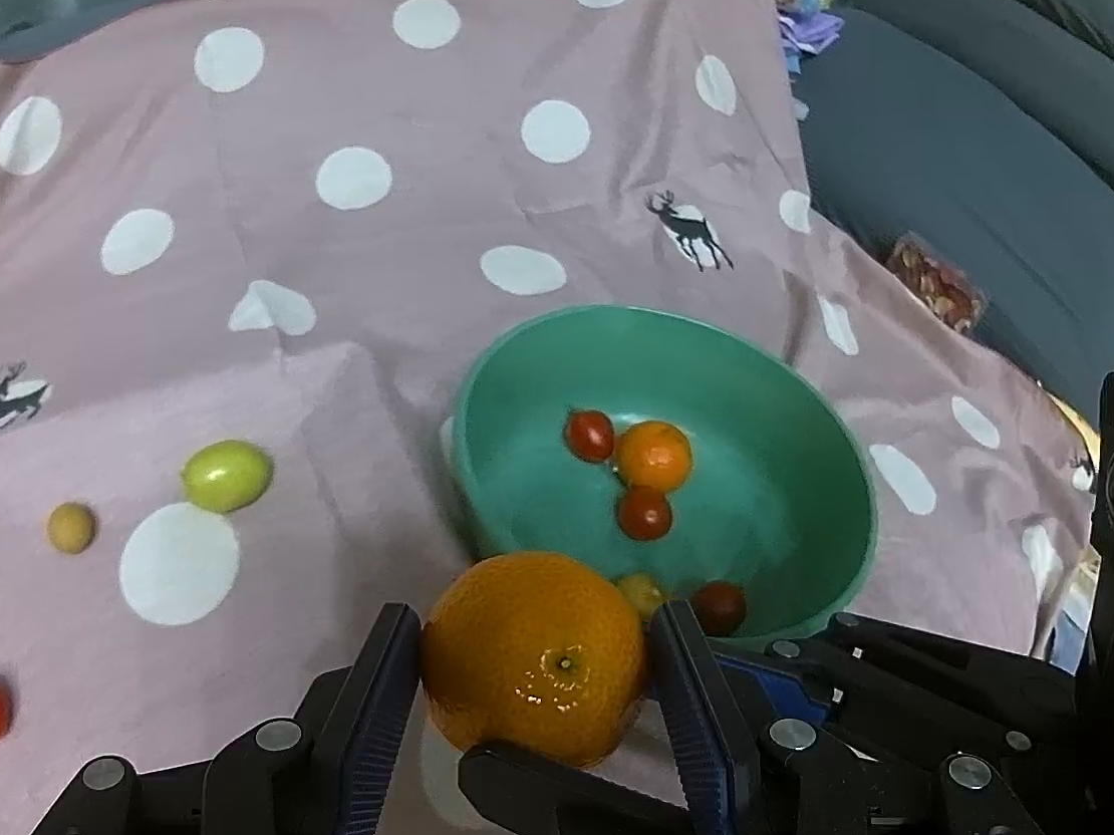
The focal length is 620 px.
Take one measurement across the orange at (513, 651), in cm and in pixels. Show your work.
Physical span ≈ 4.2 cm
Endpoints: (421, 639), (644, 670)
Span in pixels = √((644 − 421)² + (670 − 639)²) = 225 px
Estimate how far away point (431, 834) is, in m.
0.21
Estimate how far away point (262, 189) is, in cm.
46.5
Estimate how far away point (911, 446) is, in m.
0.46
